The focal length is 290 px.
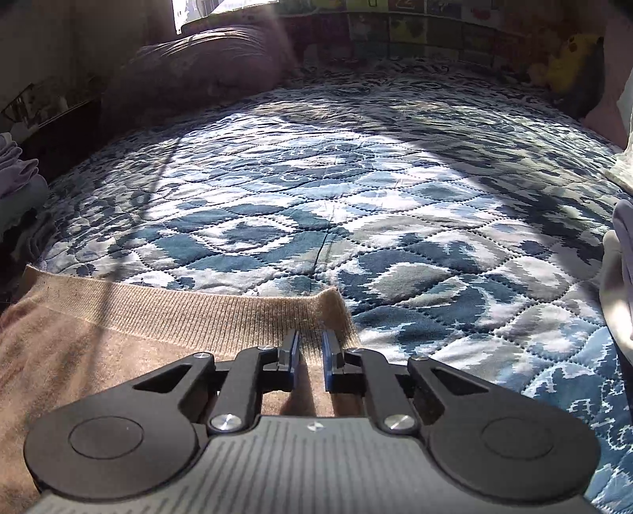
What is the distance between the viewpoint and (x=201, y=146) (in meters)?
0.472

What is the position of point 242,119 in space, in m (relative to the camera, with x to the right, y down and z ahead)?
(-0.159, -0.330, 0.587)

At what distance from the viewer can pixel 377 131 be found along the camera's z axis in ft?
1.390

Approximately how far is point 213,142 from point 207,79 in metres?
0.526

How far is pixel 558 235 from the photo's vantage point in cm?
20.2

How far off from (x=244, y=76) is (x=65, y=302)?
0.913 metres

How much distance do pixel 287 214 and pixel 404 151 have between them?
0.203 metres

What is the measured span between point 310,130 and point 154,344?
41.7 centimetres

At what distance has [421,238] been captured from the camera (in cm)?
21.2

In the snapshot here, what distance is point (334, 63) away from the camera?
114.2cm

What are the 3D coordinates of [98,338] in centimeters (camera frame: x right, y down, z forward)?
(-14.7, 4.8, 15.8)

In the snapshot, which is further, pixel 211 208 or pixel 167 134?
pixel 167 134

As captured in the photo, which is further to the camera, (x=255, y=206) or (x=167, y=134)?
(x=167, y=134)

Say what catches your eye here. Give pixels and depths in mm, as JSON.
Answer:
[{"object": "blue-and-white patterned quilted bedspread", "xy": [336, 206], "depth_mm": 256}, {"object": "mauve pillow", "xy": [197, 63], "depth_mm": 749}, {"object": "tan knitted garment", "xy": [118, 339], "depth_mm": 158}]

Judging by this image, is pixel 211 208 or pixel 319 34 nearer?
pixel 211 208

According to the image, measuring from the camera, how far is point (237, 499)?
0.116 feet

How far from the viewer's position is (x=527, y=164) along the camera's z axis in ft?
1.047

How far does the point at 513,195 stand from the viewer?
0.832 feet
